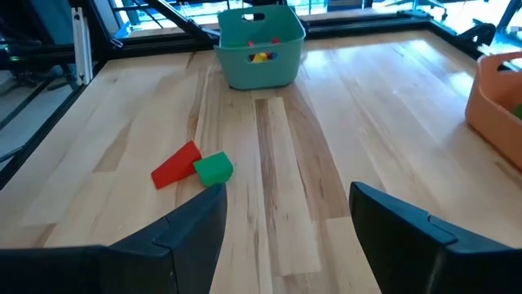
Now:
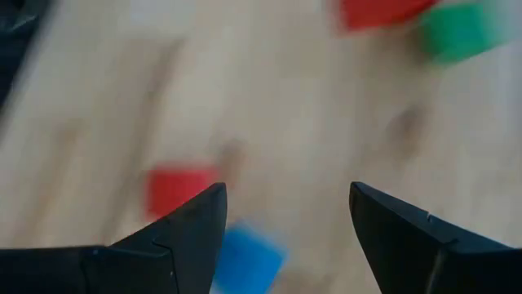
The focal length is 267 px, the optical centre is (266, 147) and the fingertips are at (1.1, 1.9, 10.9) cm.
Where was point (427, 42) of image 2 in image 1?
[200, 180]
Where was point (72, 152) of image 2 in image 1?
out of view
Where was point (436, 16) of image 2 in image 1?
[197, 165]
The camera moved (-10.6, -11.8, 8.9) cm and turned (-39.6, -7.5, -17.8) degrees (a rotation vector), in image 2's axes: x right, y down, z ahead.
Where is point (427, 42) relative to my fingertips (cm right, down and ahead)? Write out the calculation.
Same point in image 1: (200, 180)
Lens distortion: small
Corrected for the turn = (200, 180) rotated by (39.6, 7.5, 17.8) degrees = (253, -41)
Disparity in x = 253 − 427 = -174 px
Pixels from centre = 253 − 266 = -13 px
Depth = (focal length × move right − pixels from centre × move ahead) ÷ disparity = (267 × (-10.6) − (-13) × 8.9) ÷ (-174) = (-2830.2 − (-115.7)) ÷ (-174) = -2714.5 ÷ (-174) = 15.6 cm
Right of the camera ≈ 9.6 cm
Down from the camera ≈ -6.3 cm
From the fingertips = (right, down, depth) − fingertips = (9.6, -6.3, 15.6) − (1.1, 1.9, 10.9) = (8.5, -8.2, 4.7) cm
Would closing now pinch that exact spot? no
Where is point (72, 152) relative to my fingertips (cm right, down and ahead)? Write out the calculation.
Same point in image 1: out of view, so can't triangulate
Depth by eye ≈ 16.3 cm
Right of the camera ≈ -12.0 cm
Down from the camera ≈ 0.3 cm
From the fingertips = (right, down, depth) − fingertips = (-12.0, 0.3, 16.3) − (1.1, 1.9, 10.9) = (-13.1, -1.6, 5.4) cm
Would closing now pinch that exact spot? no
